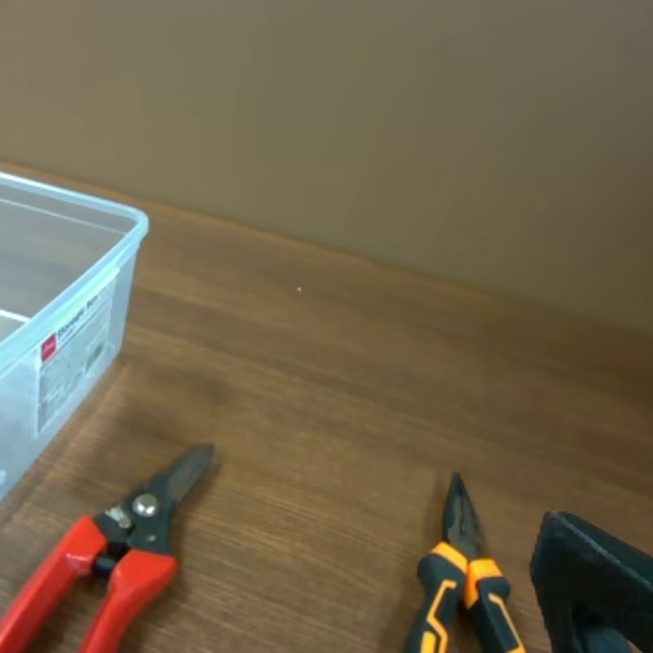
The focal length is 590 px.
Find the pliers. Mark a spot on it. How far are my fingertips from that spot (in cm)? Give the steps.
Where the fingertips would meet: pixel (251, 540), depth ~ 9.5 cm
Pliers: pixel (115, 545), depth ~ 25.9 cm
Ahead = object depth - fingertip depth = 25.9 - 9.5 = 16.4 cm
Right of the fingertips ~ -6.0 cm
Down from the fingertips ~ 6.3 cm
Straight-line distance = sqrt(ahead**2 + right**2 + down**2) = sqrt(16.4**2 + (-6.0)**2 + 6.3**2) = 18.6 cm
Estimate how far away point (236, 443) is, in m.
0.34
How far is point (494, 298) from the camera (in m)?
0.58
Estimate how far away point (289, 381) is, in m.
0.40
